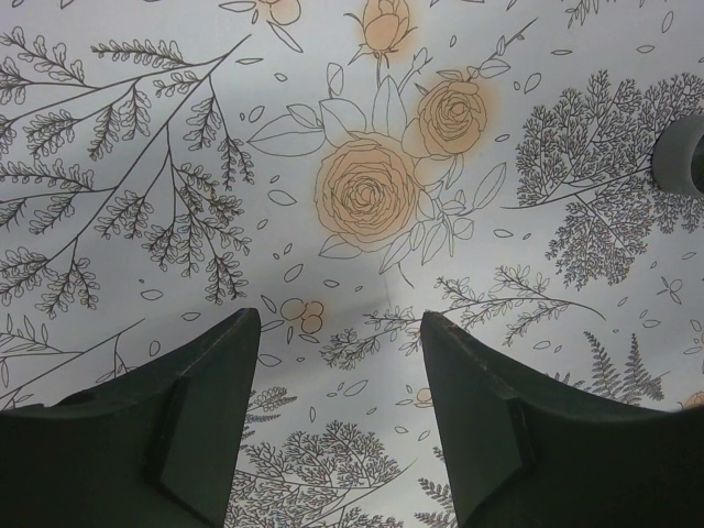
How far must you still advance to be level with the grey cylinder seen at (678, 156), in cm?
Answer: 6.1
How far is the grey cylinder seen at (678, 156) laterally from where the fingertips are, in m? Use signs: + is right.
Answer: +0.134
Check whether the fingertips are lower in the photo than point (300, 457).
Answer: no
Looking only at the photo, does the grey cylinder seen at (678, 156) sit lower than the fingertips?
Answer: no
